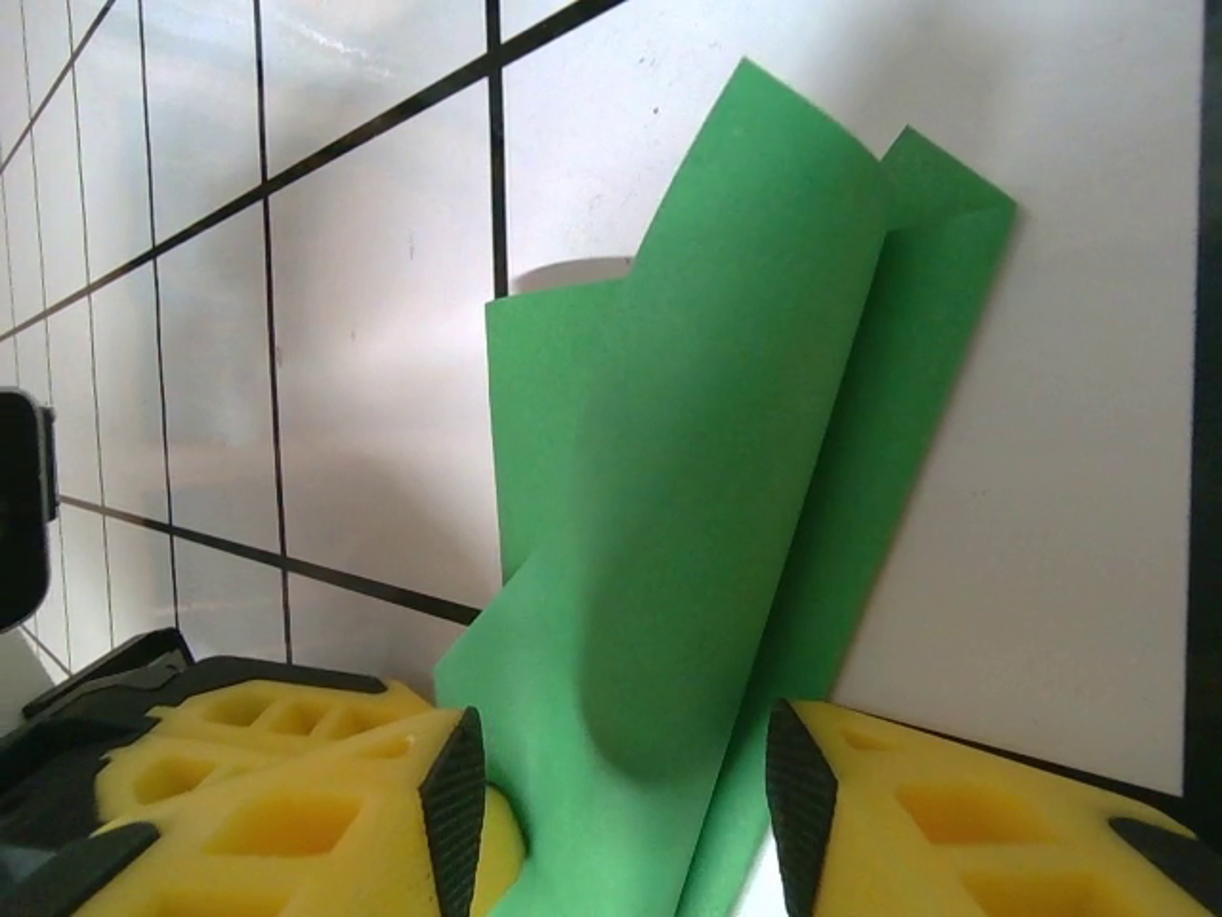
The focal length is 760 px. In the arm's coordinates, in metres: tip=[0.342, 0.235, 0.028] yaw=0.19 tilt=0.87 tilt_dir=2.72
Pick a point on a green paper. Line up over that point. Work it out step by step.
Green paper: at (604, 669)
Going straight down, the gripper lands at: (633, 742)
Offset right in the picture ≈ -0.003 m
Offset up in the picture ≈ 0.010 m
Picture right, in the arm's axes = (cos(yaw), sin(yaw)) = (cos(0.19), sin(0.19)) = (0.982, 0.189)
Picture up, in the arm's axes = (-sin(yaw), cos(yaw)) = (-0.189, 0.982)
Move = offset right × picture right + offset up × picture up = -0.003 × (0.982, 0.189) + 0.010 × (-0.189, 0.982) = (-0.005, 0.009) m
Goal = tip + move = (0.342, 0.235) + (-0.005, 0.009) = (0.337, 0.244) m
Distance to move = √((-0.005)² + 0.009²) = 0.010 m
Lined up before moving (within 0.02 m)? 0.010 < 0.02, so yes
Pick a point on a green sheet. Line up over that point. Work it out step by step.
Green sheet: at (663, 396)
Going straight down, the gripper lands at: (633, 742)
Offset right in the picture ≈ 0.010 m
Offset up in the picture ≈ 0.043 m
Picture right, in the arm's axes = (cos(yaw), sin(yaw)) = (cos(0.19), sin(0.19)) = (0.982, 0.189)
Picture up, in the arm's axes = (-sin(yaw), cos(yaw)) = (-0.189, 0.982)
Move = offset right × picture right + offset up × picture up = 0.010 × (0.982, 0.189) + 0.043 × (-0.189, 0.982) = (0.002, 0.044) m
Goal = tip + move = (0.342, 0.235) + (0.002, 0.044) = (0.344, 0.279) m
Distance to move = √(0.002² + 0.044²) = 0.044 m
Lined up before moving (within 0.02 m)? 0.044 ≥ 0.02, so no
